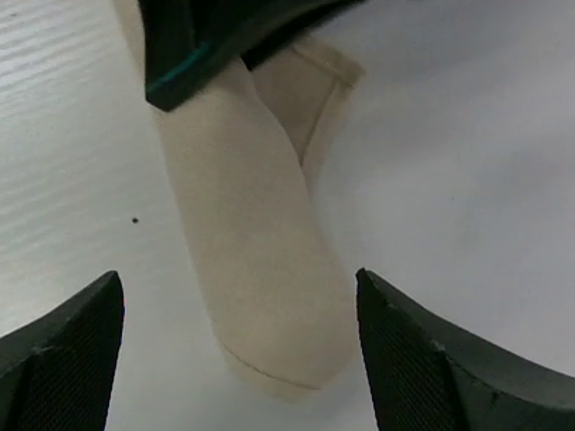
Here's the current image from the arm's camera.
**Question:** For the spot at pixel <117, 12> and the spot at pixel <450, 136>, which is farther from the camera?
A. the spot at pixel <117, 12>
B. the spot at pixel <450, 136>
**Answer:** B

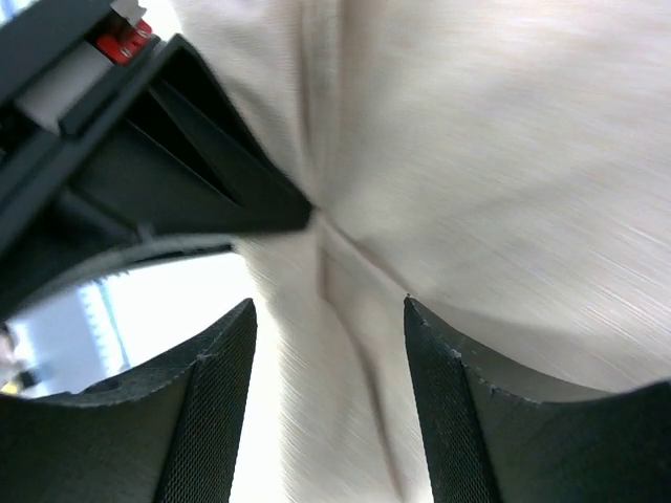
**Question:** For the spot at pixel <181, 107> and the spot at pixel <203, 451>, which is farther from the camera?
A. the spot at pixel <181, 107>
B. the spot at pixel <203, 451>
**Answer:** A

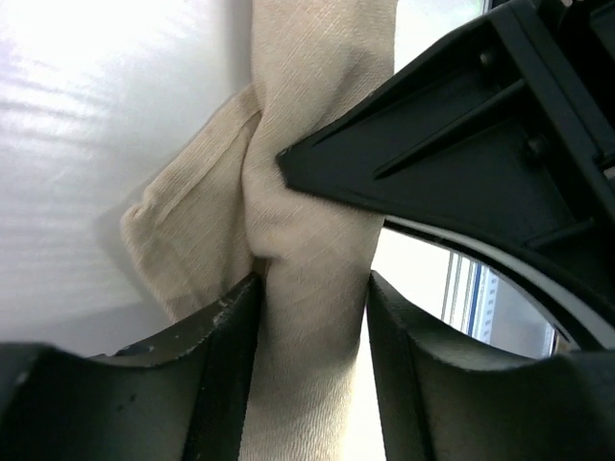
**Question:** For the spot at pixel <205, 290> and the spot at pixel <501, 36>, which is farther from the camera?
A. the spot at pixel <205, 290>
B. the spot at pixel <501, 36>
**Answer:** A

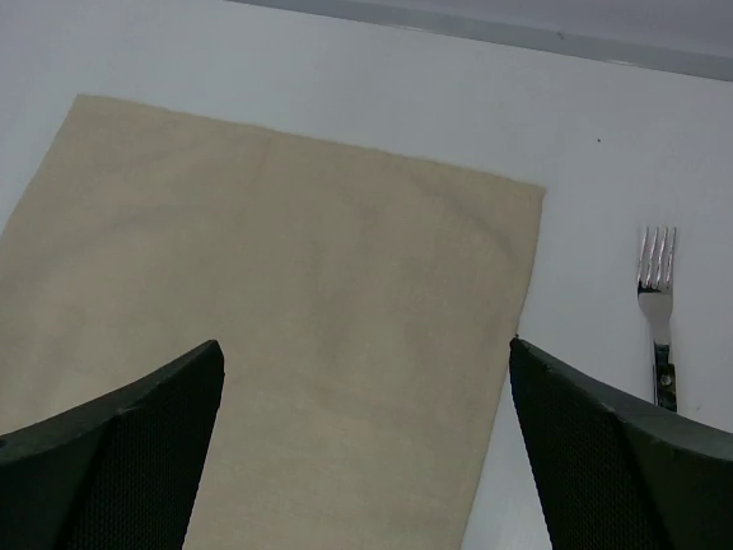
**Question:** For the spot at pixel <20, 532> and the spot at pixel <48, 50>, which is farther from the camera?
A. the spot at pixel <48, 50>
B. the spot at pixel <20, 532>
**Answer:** A

